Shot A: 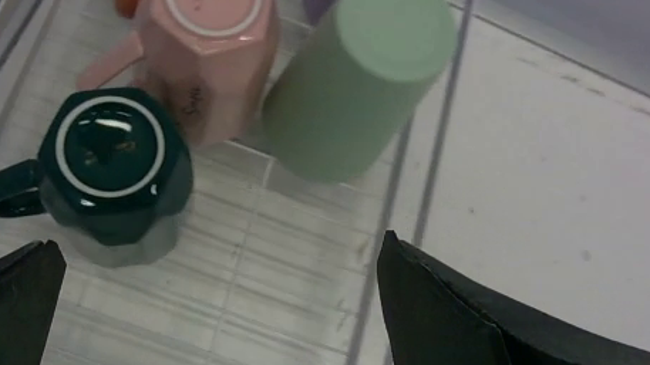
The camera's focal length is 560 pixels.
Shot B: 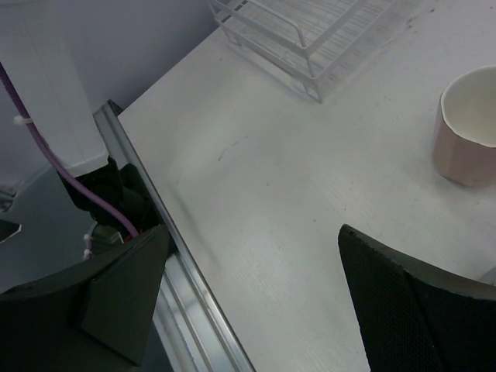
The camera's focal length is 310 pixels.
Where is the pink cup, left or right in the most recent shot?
right
